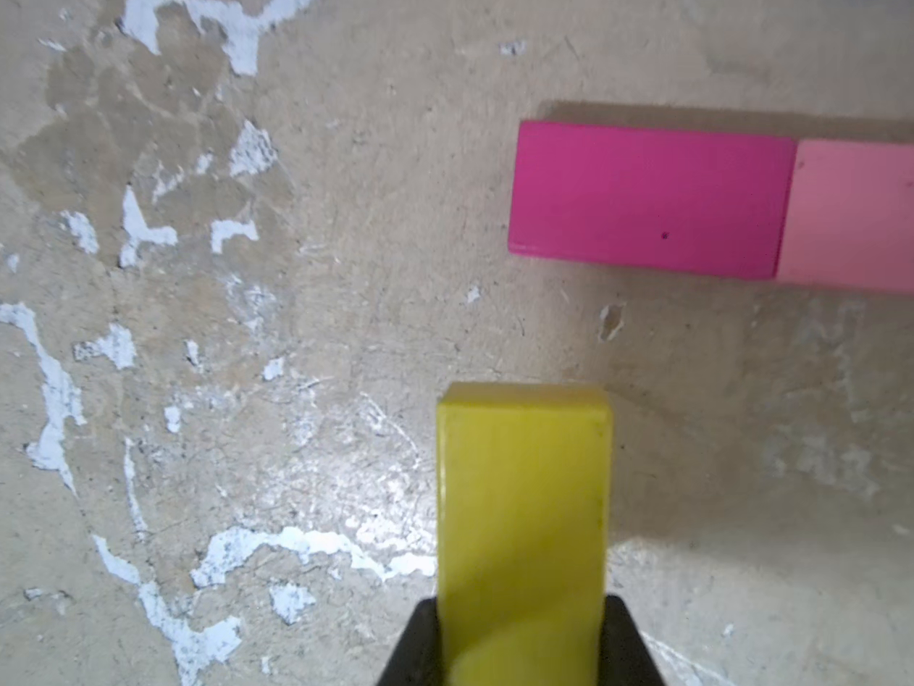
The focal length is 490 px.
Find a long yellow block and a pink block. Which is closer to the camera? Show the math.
Long yellow block: pixel (523, 438), depth ≈ 8.0 cm
Pink block: pixel (904, 218), depth ≈ 10.2 cm
Depths: 8.0 < 10.2
Closer to the camera: long yellow block
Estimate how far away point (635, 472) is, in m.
0.132
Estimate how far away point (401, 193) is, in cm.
13.5
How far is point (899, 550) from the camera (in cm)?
12.4
